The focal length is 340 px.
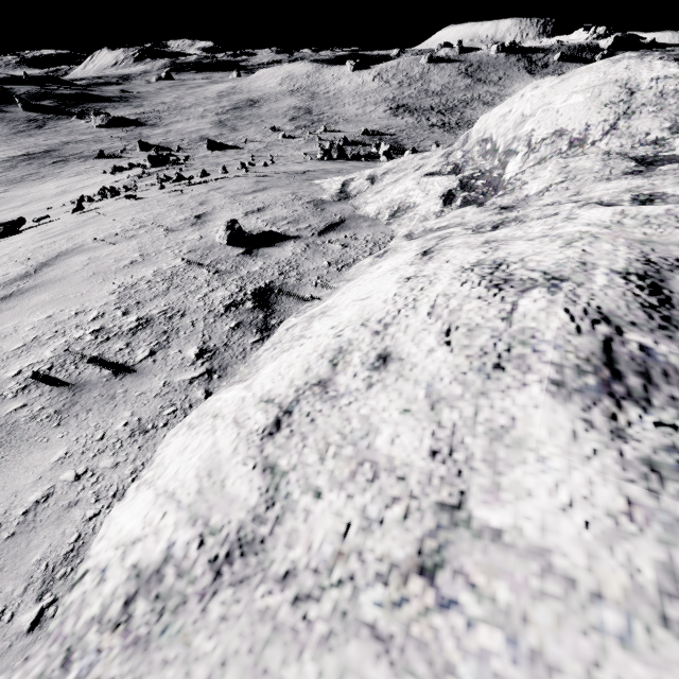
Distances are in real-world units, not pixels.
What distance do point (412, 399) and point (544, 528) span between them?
21.6 inches

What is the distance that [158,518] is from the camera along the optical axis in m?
1.22

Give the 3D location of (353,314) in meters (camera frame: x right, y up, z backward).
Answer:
(0.08, 0.13, -1.79)

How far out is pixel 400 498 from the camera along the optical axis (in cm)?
103

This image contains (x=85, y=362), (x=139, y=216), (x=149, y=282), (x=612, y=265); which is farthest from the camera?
(x=139, y=216)

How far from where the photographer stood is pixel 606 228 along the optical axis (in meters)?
1.77

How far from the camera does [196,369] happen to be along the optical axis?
6.98 ft

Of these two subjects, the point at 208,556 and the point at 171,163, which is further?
the point at 171,163

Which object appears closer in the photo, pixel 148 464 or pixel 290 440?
pixel 290 440

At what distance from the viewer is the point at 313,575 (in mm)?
940

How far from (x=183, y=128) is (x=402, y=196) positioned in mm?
73003

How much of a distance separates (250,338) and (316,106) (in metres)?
88.0

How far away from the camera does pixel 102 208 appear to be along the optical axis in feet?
33.6

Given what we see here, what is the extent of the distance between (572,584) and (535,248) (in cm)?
150

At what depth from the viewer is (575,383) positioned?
3.69 feet

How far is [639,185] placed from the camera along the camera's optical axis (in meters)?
2.67

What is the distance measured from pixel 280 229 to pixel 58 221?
9835 millimetres

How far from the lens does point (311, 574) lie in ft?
3.10

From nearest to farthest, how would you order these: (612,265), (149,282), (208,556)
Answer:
(208,556), (612,265), (149,282)

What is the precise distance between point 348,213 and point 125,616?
5.29m

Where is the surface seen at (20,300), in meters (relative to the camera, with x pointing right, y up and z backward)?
(-3.28, 0.40, -3.50)

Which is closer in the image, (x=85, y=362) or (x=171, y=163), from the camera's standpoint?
(x=85, y=362)

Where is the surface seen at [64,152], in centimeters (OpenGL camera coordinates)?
(-3920, 2666, -4834)
